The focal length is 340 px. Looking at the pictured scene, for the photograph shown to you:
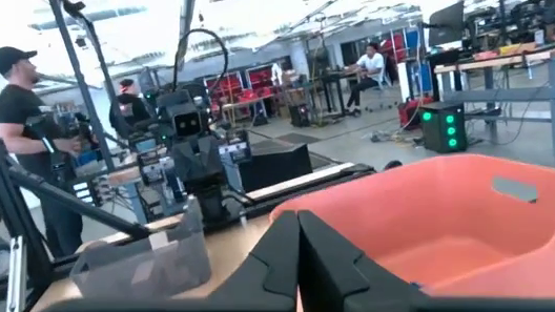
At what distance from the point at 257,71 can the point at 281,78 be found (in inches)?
15.51

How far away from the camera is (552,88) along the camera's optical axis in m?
2.845

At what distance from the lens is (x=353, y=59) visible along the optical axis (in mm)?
5341

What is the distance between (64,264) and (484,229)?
0.759 m

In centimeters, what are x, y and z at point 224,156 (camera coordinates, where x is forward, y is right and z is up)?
(60.3, -9.5, 0.0)

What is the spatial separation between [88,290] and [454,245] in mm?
504

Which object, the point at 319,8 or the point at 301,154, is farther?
the point at 319,8

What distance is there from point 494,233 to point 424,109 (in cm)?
362.9

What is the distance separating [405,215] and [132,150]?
2.252 m

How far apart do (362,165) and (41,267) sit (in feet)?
2.385

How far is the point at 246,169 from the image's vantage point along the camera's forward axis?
272.1 centimetres

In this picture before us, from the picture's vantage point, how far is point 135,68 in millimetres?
4651

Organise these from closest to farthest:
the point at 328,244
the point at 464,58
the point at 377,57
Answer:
the point at 328,244 → the point at 464,58 → the point at 377,57

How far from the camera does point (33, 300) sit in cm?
58.6

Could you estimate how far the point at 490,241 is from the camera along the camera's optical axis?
421 millimetres

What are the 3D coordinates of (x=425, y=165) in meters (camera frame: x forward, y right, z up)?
(0.456, 0.196, -0.013)

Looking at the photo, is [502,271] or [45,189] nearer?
[502,271]

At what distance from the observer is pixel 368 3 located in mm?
5187

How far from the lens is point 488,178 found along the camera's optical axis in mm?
415

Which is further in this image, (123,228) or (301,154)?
(301,154)

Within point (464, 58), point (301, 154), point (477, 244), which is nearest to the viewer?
point (477, 244)

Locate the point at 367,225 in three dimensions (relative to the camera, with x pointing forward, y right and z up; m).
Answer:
(0.452, 0.119, -0.092)

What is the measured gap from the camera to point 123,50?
4544 mm
